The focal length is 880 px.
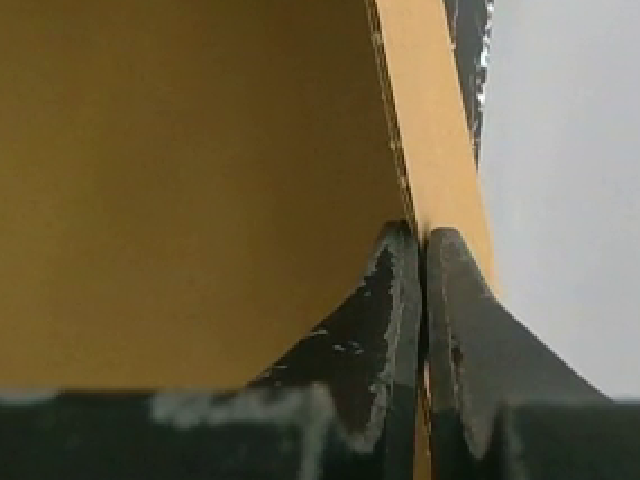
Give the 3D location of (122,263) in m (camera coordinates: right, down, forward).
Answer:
(-0.050, 0.005, 0.238)

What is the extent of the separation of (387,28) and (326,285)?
0.081 meters

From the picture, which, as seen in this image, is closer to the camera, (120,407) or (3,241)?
(120,407)

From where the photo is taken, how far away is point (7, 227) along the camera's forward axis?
254mm

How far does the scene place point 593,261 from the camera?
2.147 ft

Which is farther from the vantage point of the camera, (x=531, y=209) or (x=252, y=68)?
(x=531, y=209)

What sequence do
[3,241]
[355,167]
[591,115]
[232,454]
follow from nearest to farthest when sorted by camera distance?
[232,454]
[355,167]
[3,241]
[591,115]

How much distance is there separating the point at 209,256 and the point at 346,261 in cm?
3.9

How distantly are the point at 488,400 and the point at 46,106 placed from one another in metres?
0.187

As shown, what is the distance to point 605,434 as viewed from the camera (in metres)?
0.033

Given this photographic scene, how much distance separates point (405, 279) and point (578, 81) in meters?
0.640

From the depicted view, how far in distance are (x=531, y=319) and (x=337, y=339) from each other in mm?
591

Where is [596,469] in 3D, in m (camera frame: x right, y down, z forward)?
(0.010, 0.008, 0.032)

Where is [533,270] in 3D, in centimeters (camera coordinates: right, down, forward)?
(16.6, 2.3, 67.6)

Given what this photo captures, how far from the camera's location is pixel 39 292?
0.835 feet

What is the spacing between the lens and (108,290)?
242 mm

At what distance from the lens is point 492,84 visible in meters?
0.703

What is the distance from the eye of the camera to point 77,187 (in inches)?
9.43

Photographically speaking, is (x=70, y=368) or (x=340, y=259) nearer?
(x=340, y=259)

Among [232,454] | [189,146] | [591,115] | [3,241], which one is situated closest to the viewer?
[232,454]

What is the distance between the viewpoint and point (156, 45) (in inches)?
8.54

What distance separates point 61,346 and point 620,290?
0.479m

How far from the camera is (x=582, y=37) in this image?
2.359 feet
